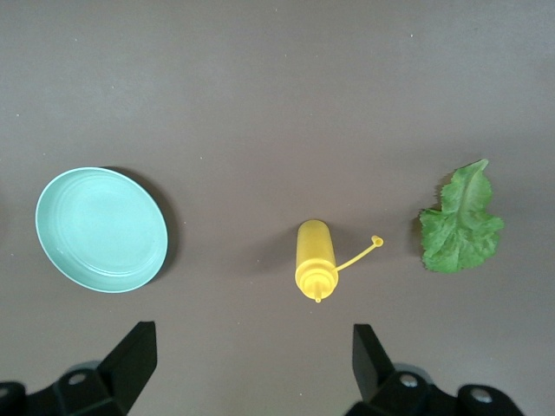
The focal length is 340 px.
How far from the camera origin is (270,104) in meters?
0.449

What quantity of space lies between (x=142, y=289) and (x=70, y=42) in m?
0.371

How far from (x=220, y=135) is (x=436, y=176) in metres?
0.306

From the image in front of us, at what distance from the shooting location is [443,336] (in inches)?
21.38

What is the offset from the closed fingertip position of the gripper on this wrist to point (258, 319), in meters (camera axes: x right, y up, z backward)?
(-0.023, -0.121, -0.388)

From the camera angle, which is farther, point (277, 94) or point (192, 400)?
point (192, 400)

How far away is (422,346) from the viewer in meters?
0.550

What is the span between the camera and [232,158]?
474mm

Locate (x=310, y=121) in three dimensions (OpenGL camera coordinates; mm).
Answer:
(42, 118, -453)

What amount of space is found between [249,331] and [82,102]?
428mm

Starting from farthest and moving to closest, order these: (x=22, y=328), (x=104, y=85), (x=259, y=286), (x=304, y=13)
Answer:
1. (x=22, y=328)
2. (x=259, y=286)
3. (x=104, y=85)
4. (x=304, y=13)

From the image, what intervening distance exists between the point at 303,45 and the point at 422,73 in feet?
0.513

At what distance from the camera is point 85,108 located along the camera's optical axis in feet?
1.524

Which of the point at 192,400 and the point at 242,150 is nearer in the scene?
the point at 242,150

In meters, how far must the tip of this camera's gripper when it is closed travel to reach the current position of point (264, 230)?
0.341

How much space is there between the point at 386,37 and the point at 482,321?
0.453m

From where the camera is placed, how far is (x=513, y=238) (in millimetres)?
488

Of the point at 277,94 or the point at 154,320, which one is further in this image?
the point at 154,320

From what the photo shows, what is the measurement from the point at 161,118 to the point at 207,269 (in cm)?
23.7

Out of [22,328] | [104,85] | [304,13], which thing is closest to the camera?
[304,13]

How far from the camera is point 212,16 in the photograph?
1.383 ft

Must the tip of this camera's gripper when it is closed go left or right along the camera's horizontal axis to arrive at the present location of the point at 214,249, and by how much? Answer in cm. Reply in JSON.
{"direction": "left", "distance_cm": 8.9}

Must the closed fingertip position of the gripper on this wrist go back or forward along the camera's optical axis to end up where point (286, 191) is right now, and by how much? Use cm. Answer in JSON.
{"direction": "forward", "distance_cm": 32.0}

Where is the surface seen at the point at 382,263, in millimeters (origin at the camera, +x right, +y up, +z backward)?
(157, -83, -510)

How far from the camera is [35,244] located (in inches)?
20.99

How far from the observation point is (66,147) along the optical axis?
483 mm

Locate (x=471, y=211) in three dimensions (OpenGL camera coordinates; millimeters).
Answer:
(265, -2, -460)
